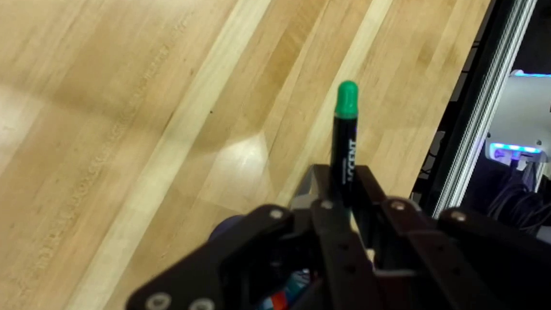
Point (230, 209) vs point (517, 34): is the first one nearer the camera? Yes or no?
Yes

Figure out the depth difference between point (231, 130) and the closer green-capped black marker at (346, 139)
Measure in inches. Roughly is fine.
7 inches

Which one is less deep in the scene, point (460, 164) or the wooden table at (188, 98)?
The wooden table at (188, 98)

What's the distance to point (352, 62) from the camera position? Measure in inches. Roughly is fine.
15 inches

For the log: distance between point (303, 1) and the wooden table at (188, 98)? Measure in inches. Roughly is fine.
6 inches

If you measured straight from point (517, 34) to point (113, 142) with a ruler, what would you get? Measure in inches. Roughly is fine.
28 inches

